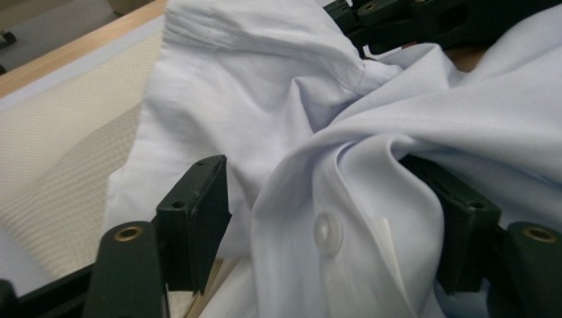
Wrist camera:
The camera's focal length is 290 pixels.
Prompt: Which lies at a shorter distance from the camera: pixel (267, 15) or pixel (13, 78)?
A. pixel (267, 15)
B. pixel (13, 78)
Response: A

Prompt: Between pixel (229, 145) and pixel (267, 23), what's the distance?
A. 2.3 cm
B. 4.5 cm
Response: B

Prompt: From where this photo was taken, how far away is pixel (267, 23)?
A. 4.7 cm
B. 9.6 cm
Response: B

Prompt: camera to pixel (229, 145) distance pls
A. 11.0 cm
B. 17.6 cm
C. 28.1 cm
Response: A

Prompt: Depth estimate for pixel (78, 215), please.
A. 13.3 cm
B. 20.4 cm
Response: B

Prompt: Estimate how far from the lens pixel (15, 268) is.
A. 33.3 cm
B. 59.3 cm
C. 18.7 cm
Response: C

Prompt: So how far away from us is pixel (96, 20) in this picture?
A. 94.5 cm
B. 164.0 cm
Response: B

Prompt: What is the distance between pixel (15, 268) and pixel (78, 215), measured point to point?
A. 14.9 cm
B. 4.6 cm
C. 8.3 cm
D. 2.5 cm
Response: B

